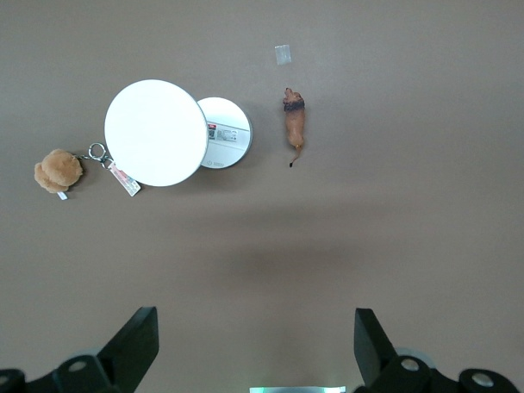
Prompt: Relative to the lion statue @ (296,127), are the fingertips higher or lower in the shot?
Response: lower

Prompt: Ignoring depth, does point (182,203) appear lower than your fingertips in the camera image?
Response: no

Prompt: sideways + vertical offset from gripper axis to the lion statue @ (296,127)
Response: right by 38 mm and up by 129 mm

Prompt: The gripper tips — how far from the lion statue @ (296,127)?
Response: approximately 412 mm

